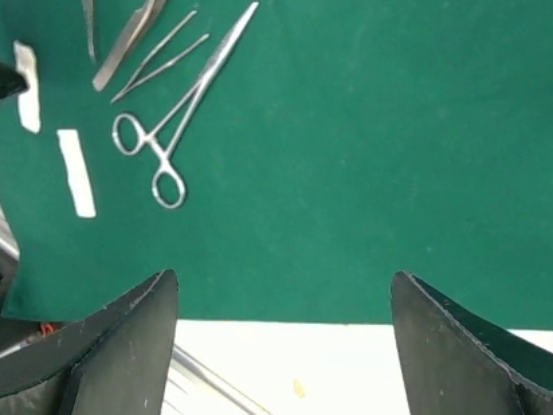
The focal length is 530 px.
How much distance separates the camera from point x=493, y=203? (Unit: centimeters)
23.9 cm
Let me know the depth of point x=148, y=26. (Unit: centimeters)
32.6 cm
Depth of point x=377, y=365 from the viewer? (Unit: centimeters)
31.4 cm
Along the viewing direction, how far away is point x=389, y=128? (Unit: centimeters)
25.7 cm
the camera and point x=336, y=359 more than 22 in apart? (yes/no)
No
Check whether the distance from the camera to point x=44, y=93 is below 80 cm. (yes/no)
Yes
